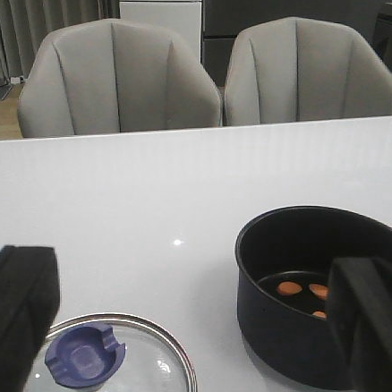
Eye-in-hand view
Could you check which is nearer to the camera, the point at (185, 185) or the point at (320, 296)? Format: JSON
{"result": "point at (320, 296)"}
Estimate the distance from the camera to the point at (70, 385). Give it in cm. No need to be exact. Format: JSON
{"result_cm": 32}
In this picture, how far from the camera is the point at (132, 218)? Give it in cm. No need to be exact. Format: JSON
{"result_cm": 62}
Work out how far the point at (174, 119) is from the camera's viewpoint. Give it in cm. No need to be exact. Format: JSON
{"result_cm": 112}
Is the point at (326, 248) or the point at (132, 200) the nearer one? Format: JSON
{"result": "point at (326, 248)"}
